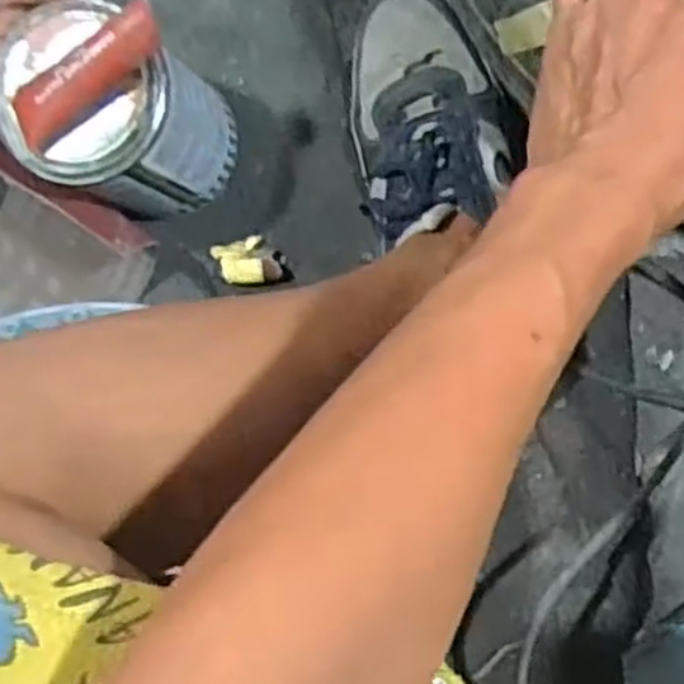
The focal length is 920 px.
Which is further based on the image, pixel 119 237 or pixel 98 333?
pixel 119 237

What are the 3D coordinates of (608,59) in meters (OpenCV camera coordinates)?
(0.105, -0.111, 0.363)

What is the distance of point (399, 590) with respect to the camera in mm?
231

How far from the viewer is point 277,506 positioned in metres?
0.232

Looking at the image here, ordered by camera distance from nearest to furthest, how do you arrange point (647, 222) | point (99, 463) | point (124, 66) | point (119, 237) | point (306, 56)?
point (99, 463), point (647, 222), point (124, 66), point (119, 237), point (306, 56)

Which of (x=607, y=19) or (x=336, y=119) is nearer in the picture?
(x=607, y=19)

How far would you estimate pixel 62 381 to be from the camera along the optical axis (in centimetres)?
31.6

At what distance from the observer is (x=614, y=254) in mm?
324

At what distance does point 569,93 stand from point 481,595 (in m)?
0.358

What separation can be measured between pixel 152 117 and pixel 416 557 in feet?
1.229

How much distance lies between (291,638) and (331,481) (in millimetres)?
42

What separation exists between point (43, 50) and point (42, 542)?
0.363 m

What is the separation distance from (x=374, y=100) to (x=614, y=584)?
34.5 cm

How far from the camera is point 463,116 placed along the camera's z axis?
0.553m

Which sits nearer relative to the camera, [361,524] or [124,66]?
[361,524]

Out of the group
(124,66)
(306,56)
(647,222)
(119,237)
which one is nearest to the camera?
(647,222)

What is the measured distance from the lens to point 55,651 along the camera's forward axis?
0.247 metres

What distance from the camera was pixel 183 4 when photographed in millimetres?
664

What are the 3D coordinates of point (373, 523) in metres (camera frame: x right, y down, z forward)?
(0.008, 0.046, 0.229)

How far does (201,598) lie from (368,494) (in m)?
0.048

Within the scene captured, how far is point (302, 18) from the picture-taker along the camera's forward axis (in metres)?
0.650

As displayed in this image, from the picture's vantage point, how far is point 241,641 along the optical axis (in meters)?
0.205

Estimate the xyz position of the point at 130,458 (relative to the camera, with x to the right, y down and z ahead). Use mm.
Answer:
(-71, 39, 313)
